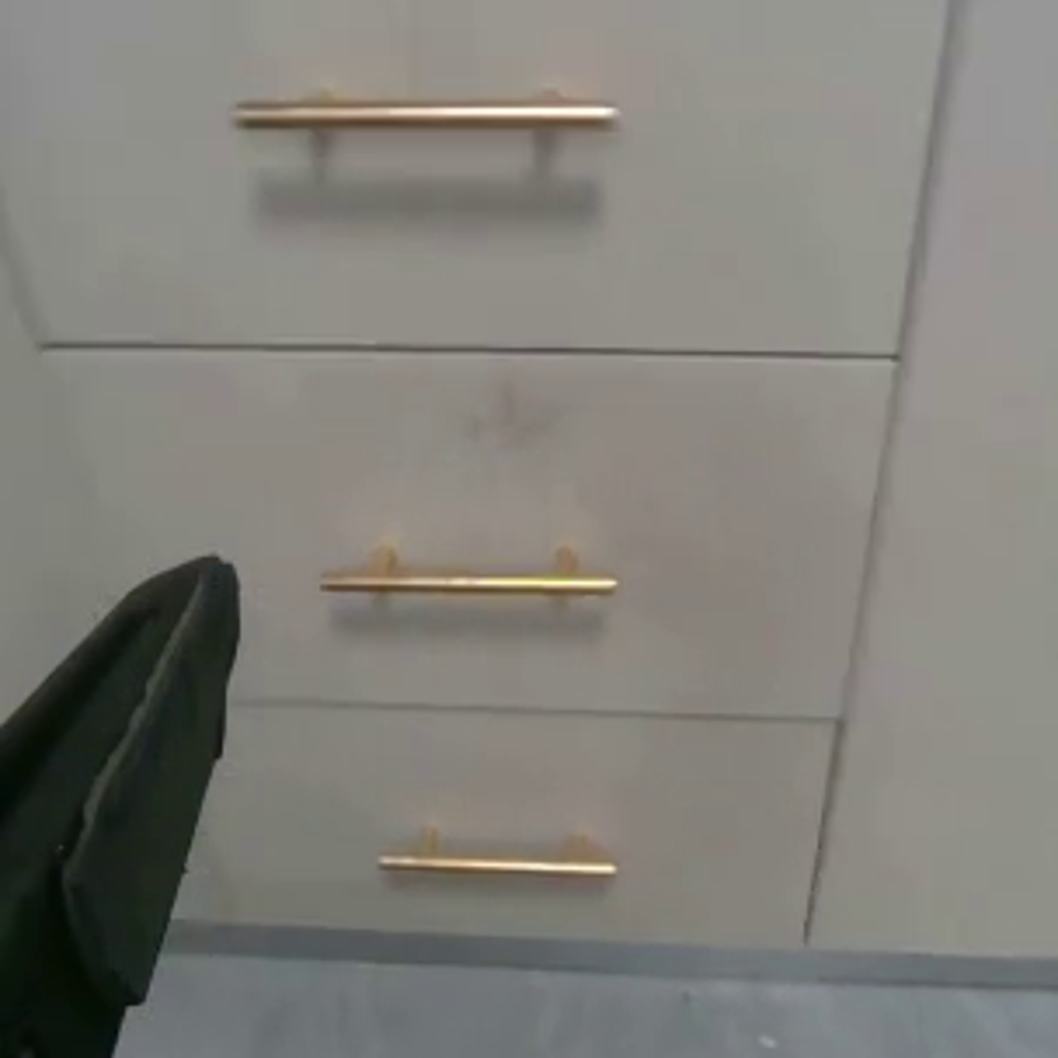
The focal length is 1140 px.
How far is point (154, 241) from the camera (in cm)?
45.5
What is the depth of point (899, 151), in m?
0.411
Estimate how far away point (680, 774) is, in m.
0.611
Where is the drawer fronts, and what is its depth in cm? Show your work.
Pixel: (478, 488)
Edges: (115, 520), (860, 540)
Size in pixels = sqrt((860 - 115)^2 + (540 - 520)^2) = 745 px
Physical size: about 34.8 cm
Distance = focal length * physical size / size in pixels = 1140 * 34.8 / 745 = 53.3 cm
